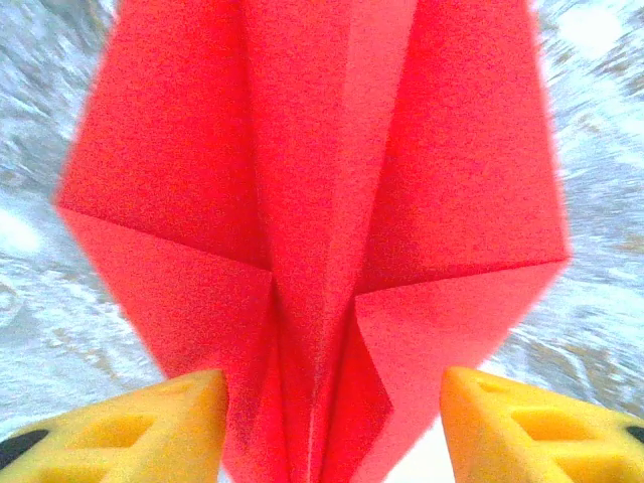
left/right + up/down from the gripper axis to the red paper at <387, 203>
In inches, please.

It's 0.6 inches to the right and 1.3 inches up.

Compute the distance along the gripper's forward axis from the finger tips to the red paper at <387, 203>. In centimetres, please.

The red paper at <387, 203> is 3.5 centimetres ahead.

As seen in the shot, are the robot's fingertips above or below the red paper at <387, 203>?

The robot's fingertips appear below the red paper at <387, 203> in the shot.

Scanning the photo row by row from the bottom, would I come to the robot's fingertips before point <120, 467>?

No.

